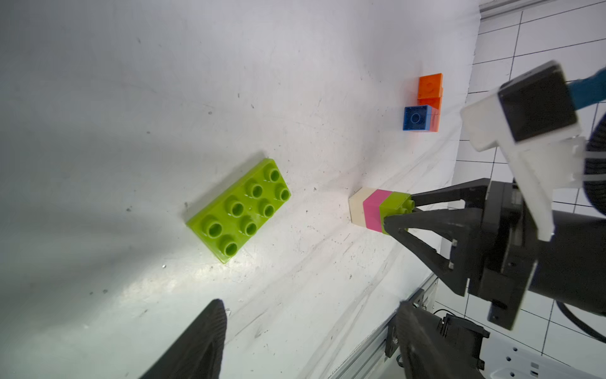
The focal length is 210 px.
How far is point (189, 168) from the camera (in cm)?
11.6
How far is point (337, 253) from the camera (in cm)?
24.0
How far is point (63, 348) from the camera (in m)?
0.091
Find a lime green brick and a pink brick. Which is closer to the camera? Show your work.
Lime green brick: at (226, 224), depth ~ 12.7 cm
Pink brick: at (377, 198), depth ~ 22.7 cm
Comparison: 12.7 < 22.7
Answer: lime green brick
